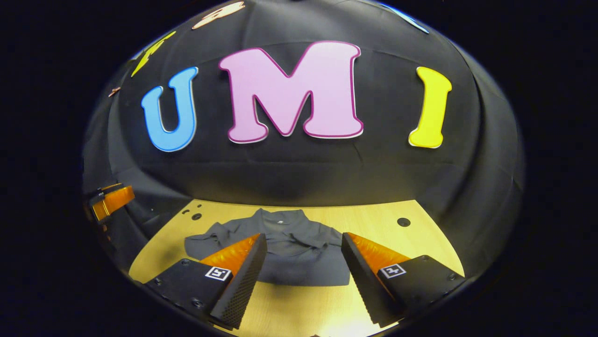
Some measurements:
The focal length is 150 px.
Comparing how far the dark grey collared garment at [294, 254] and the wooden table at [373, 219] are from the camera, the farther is the wooden table.
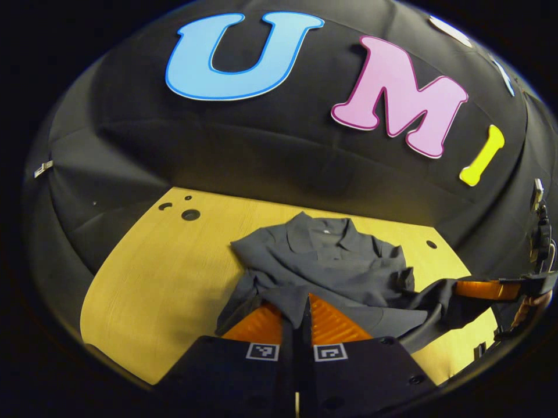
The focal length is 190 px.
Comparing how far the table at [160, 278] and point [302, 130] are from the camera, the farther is point [302, 130].
